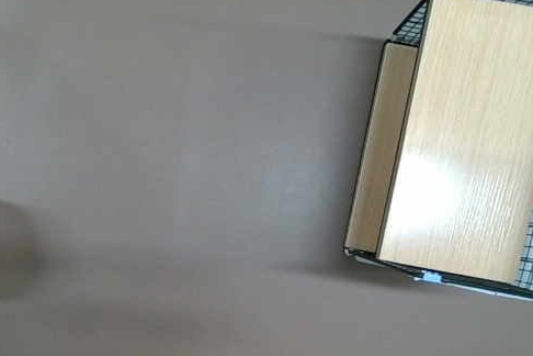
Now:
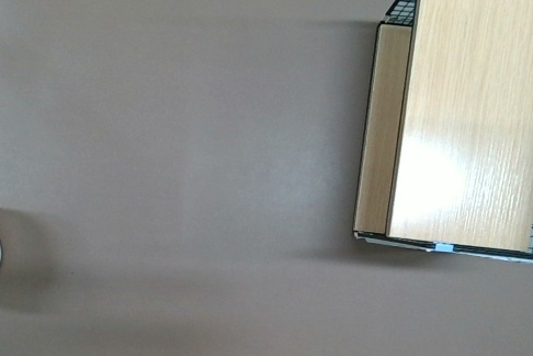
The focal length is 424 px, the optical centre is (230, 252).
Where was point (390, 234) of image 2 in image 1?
[381, 256]
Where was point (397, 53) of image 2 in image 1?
[401, 73]
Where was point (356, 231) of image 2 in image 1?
[347, 248]
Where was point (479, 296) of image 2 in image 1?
[464, 320]
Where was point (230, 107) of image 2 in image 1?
[230, 113]
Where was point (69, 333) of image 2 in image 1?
[52, 329]
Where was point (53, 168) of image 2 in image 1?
[46, 162]
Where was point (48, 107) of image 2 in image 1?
[46, 99]
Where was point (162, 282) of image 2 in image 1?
[150, 285]
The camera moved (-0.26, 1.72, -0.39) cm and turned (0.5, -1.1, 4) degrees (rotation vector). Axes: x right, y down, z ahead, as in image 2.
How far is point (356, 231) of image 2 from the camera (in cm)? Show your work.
Same point in image 1: (347, 248)
Lens distortion: small
Corrected for the turn = (347, 248) rotated by (-0.5, 1.1, -4) degrees = (355, 243)
Parallax in y = 243 − 231 = 12 px
Pixels from centre = 243 − 252 = -9 px
Depth = (focal length × move down − pixels from centre × move ahead) / parallax = (424 × 1.72 − (-9) × (-0.39)) / 12 = (729.28 − 3.51) / 12 = 725.77 / 12 = 60.5 cm
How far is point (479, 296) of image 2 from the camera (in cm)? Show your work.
Same point in image 1: (464, 320)
Lens distortion: small
Corrected for the turn = (464, 320) rotated by (-0.5, 1.1, -4) degrees = (479, 308)
Parallax in y = 308 − 296 = 12 px
Pixels from centre = 308 − 252 = 56 px
Depth = (focal length × move down − pixels from centre × move ahead) / parallax = (424 × 1.72 − 56 × (-0.39)) / 12 = (729.28 − (-21.84)) / 12 = 751.12 / 12 = 62.6 cm
